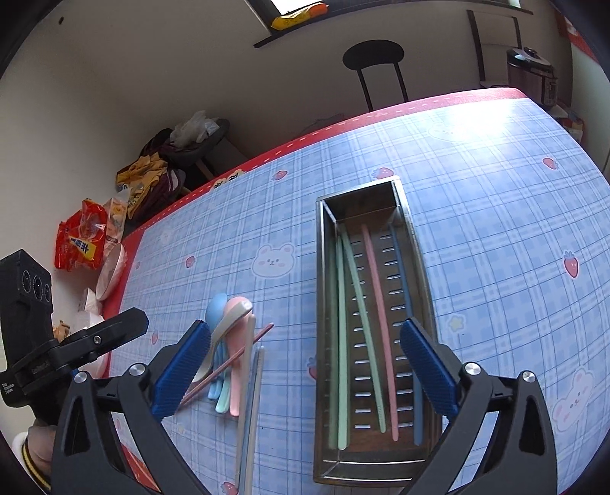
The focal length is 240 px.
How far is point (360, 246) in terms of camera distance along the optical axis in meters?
0.250

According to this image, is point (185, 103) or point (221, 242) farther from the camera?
point (185, 103)

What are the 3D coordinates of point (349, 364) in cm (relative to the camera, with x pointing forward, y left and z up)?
(19.5, -4.2, -10.3)

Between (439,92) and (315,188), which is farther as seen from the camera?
(439,92)

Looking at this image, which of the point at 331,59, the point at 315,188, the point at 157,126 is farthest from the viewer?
the point at 157,126

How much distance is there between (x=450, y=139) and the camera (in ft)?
0.860

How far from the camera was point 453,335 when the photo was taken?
0.165m

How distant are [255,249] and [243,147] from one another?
3.350 ft

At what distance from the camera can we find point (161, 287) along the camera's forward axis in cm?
40.0

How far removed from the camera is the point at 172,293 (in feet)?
1.225

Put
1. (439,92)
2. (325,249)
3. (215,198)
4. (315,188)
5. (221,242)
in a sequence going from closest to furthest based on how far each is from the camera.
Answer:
1. (325,249)
2. (315,188)
3. (221,242)
4. (215,198)
5. (439,92)

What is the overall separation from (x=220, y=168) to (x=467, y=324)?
1.321m

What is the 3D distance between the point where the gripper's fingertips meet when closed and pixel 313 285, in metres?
0.127

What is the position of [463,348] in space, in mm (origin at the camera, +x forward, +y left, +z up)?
(155, -137, -82)

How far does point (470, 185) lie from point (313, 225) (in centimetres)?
20.7

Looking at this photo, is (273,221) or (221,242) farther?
(221,242)

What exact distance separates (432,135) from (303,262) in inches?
10.63

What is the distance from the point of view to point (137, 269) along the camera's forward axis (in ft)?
1.645

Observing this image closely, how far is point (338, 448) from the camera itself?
0.493ft

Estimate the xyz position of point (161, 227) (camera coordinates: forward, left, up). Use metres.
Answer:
(0.533, 0.373, 0.066)

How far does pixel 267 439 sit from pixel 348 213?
270 millimetres

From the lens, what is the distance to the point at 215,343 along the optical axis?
0.794 ft

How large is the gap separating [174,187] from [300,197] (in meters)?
0.678

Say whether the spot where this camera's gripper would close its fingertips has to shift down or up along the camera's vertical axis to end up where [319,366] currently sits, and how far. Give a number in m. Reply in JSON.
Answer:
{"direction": "down", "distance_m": 0.054}

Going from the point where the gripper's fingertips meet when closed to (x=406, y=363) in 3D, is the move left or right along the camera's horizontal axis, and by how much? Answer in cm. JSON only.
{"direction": "right", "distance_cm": 8.8}

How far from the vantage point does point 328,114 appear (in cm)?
100.0

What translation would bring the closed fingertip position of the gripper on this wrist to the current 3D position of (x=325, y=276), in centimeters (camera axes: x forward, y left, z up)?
(8.3, -1.9, 1.5)
